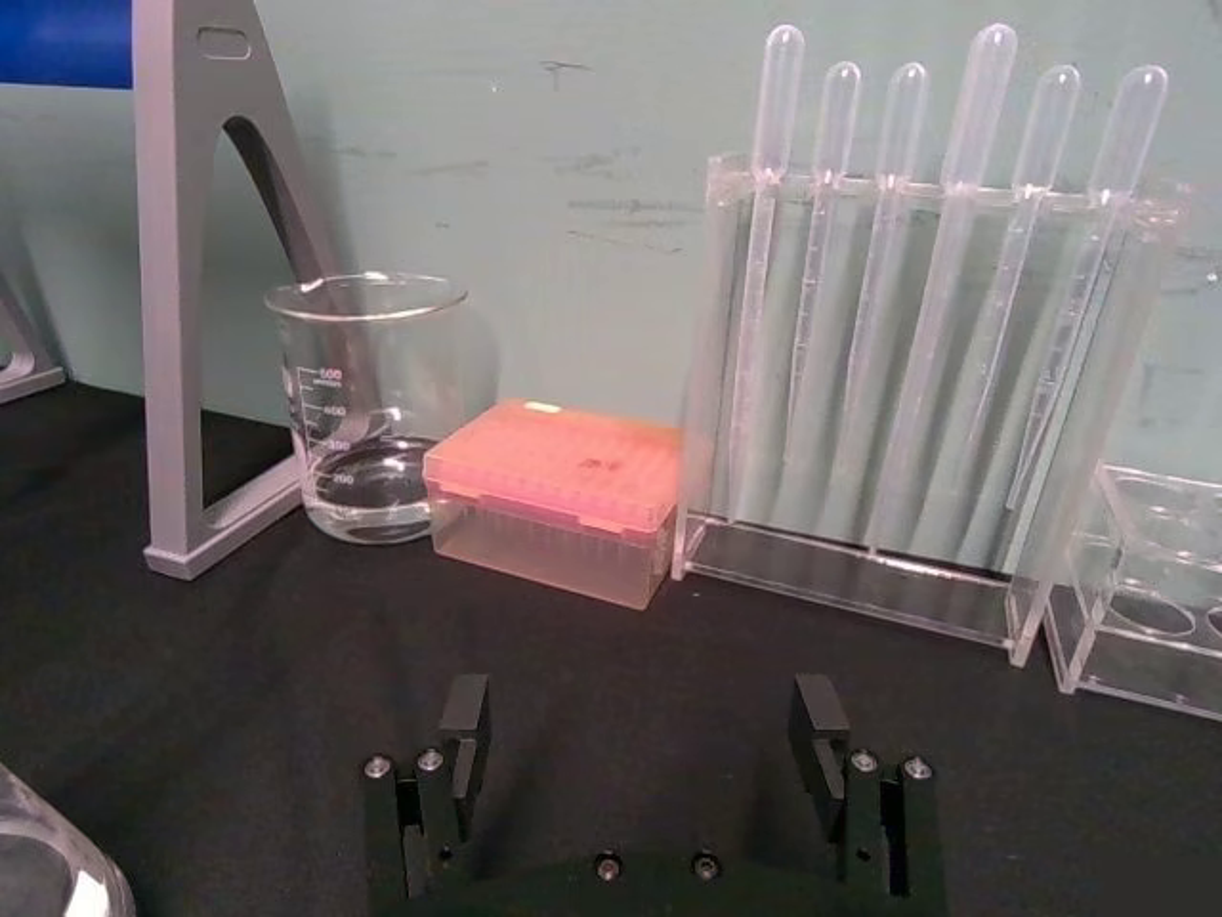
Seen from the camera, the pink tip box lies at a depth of 13 inches.
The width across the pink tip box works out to 5 inches.
